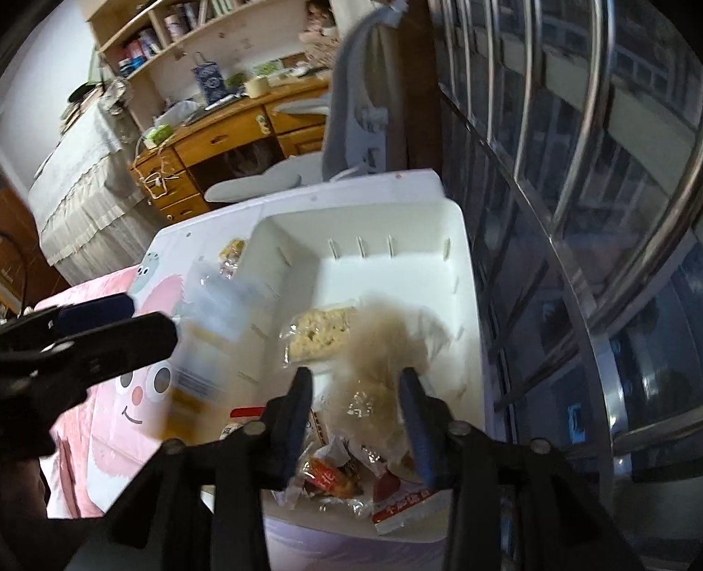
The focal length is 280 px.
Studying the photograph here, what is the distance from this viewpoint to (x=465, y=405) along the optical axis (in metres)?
0.21

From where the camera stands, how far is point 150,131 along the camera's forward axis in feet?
3.29

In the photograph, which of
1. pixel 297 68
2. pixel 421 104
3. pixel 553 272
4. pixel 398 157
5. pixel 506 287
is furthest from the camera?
pixel 297 68

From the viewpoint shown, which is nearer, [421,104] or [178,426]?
[178,426]

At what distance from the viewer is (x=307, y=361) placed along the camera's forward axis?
0.995 ft

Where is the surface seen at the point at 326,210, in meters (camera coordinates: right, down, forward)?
(-0.029, -0.090, 0.326)

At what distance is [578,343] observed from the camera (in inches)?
8.29

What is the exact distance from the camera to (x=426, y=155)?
797 millimetres

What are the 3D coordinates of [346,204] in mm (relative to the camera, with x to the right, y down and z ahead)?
(-9, -137, 461)

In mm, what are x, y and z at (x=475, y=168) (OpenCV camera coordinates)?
(257, -248, 510)

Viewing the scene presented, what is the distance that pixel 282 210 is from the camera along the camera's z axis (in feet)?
1.61

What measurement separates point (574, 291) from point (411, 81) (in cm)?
67.4

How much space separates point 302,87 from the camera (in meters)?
0.85

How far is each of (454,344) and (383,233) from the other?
0.16 metres

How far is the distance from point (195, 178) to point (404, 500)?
1.50m

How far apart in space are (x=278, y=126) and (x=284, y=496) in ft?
3.85

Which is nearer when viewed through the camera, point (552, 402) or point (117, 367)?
point (117, 367)

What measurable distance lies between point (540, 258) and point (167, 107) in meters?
1.93

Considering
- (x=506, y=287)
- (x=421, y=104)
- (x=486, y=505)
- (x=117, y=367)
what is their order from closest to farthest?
(x=486, y=505) < (x=117, y=367) < (x=506, y=287) < (x=421, y=104)

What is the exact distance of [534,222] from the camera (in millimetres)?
297

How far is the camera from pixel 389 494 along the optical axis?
144 millimetres

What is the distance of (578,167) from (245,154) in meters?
1.67

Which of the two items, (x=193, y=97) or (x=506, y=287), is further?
(x=193, y=97)
